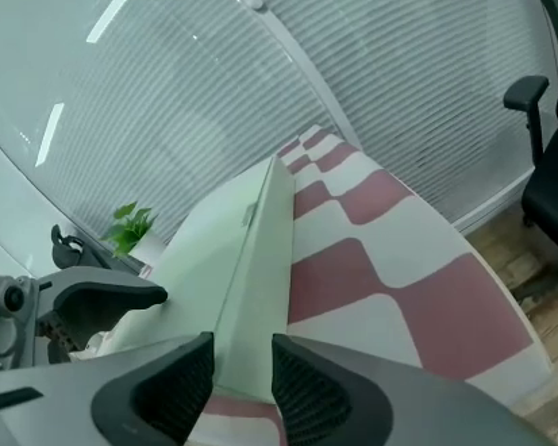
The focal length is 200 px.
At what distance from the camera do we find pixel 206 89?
0.498 meters

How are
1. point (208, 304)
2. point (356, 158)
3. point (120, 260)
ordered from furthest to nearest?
point (120, 260) > point (356, 158) > point (208, 304)

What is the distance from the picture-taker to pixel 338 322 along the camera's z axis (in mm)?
139

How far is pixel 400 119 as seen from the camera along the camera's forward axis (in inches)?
22.28

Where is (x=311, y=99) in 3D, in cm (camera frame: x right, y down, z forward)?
(10.0, -34.7, 53.9)

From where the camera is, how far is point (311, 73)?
47.7 cm

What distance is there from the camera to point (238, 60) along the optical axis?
18.30 inches

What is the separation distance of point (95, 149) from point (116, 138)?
0.114 metres

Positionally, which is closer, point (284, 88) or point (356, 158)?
point (356, 158)

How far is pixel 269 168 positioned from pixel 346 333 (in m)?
0.211

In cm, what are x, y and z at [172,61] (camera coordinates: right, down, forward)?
(-27.5, -46.2, 43.9)

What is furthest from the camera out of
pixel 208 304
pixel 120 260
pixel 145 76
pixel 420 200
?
pixel 120 260

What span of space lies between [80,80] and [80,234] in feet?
2.274

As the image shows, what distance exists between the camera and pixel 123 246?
0.495 m

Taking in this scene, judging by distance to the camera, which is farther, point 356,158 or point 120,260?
point 120,260

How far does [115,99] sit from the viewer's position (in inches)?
18.20

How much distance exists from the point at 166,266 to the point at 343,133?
1.873 feet

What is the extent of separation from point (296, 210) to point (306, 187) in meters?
0.052

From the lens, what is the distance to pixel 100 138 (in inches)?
20.34

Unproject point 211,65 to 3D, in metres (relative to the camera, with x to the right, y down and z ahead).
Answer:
(-0.166, -0.436, 0.463)

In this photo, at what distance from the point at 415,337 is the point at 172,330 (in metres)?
0.165

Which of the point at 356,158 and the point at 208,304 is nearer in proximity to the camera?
the point at 208,304

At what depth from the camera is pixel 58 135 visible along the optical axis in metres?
0.471
